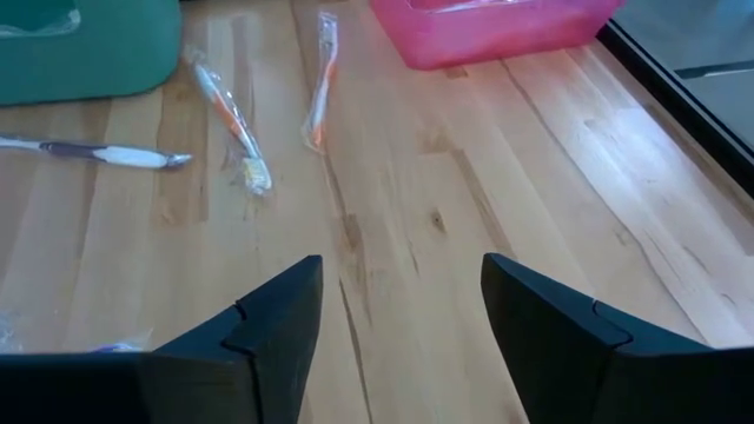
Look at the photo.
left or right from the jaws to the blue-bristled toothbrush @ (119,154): left
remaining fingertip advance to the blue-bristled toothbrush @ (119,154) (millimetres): 213
